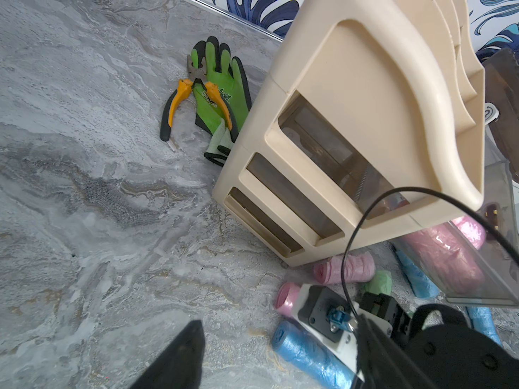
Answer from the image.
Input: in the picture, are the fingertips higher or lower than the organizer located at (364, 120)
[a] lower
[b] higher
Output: a
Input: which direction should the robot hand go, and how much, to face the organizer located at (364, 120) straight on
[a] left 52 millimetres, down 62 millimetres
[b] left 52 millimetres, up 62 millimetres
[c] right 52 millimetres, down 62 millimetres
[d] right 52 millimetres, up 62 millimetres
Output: d
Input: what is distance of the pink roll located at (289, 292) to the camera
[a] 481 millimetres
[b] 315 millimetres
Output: b
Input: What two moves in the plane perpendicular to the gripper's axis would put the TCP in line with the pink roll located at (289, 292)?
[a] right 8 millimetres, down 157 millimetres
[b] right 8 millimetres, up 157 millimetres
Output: a
